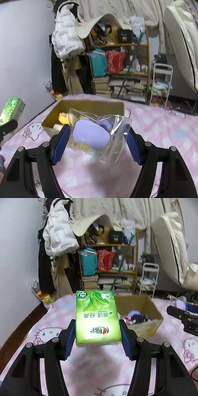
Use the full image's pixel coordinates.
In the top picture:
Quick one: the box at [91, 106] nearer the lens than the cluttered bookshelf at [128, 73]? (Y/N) Y
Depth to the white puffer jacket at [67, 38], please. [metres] The camera is 0.709 m from the white puffer jacket at [67, 38].
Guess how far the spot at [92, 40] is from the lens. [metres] About 0.906 m.
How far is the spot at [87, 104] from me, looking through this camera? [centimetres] The spot at [87, 104] sits about 33.5 cm away.
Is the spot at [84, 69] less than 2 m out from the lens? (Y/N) Y
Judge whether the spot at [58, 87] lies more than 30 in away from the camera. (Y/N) Y
